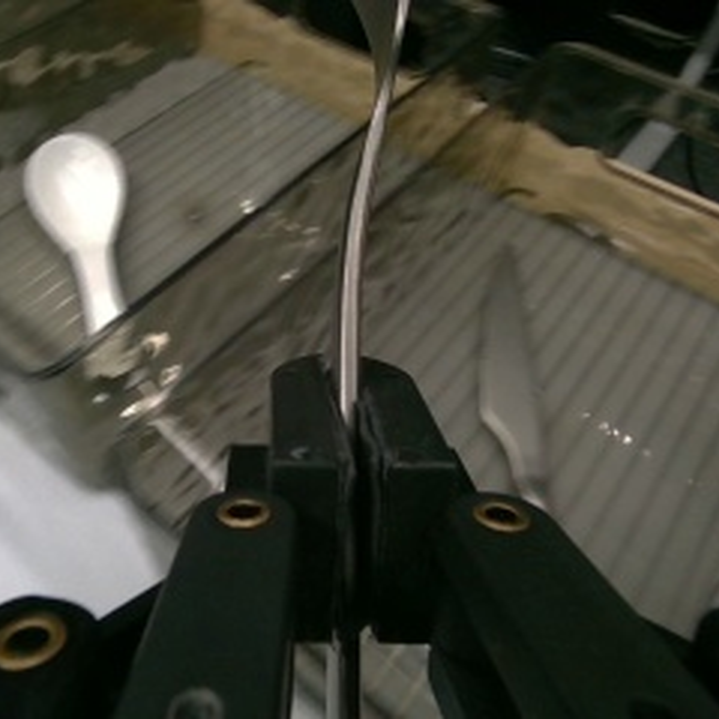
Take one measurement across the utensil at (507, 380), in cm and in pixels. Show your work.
True size ≈ 2.2 cm
Opposite edges: (482, 384), (535, 376)
Apparent size = √((535 - 482)² + (384 - 376)²) = 54 px
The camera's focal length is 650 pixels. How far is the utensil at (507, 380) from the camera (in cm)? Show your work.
Distance from the camera = focal length × true size / apparent size = 650 × 2.2 / 54 = 26.5 cm
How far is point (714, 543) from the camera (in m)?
0.22
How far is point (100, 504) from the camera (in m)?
0.23
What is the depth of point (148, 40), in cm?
36.4
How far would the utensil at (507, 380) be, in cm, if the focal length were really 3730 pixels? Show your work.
Distance from the camera = focal length × true size / apparent size = 3730 × 2.2 / 54 = 152.0 cm
